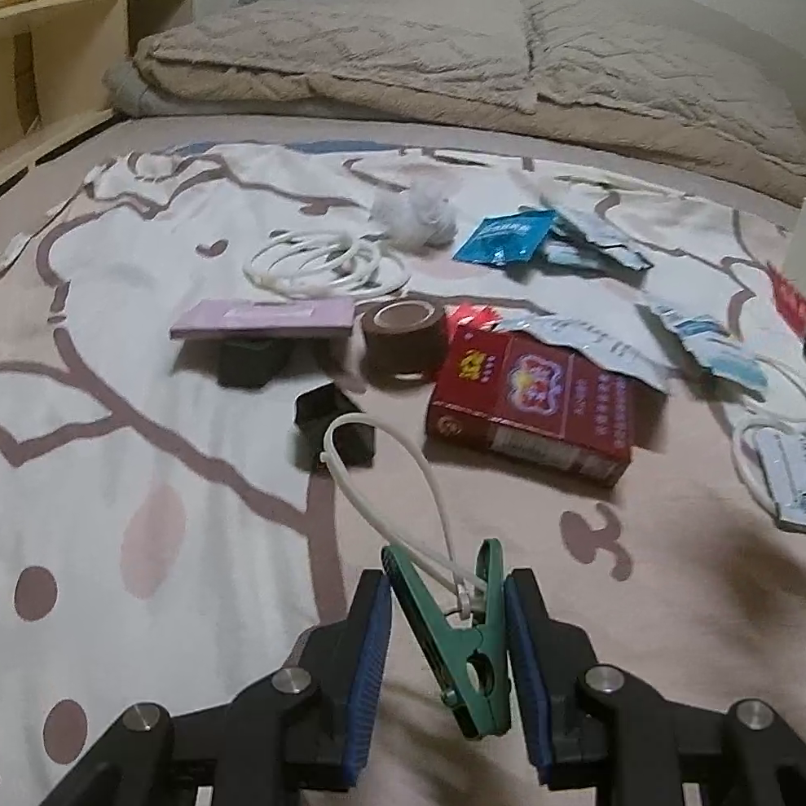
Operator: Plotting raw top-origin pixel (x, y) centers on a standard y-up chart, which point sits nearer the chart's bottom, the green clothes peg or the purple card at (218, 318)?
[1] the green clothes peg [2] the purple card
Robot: [2]
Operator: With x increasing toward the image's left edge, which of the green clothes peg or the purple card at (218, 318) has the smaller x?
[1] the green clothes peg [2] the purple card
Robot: [1]
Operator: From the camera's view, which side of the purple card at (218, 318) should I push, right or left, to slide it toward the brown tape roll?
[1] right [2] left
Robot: [2]
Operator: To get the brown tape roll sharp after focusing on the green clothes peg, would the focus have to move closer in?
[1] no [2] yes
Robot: [1]
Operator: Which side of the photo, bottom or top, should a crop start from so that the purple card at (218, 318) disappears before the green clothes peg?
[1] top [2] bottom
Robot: [1]
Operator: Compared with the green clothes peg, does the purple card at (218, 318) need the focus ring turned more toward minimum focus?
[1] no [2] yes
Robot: [1]
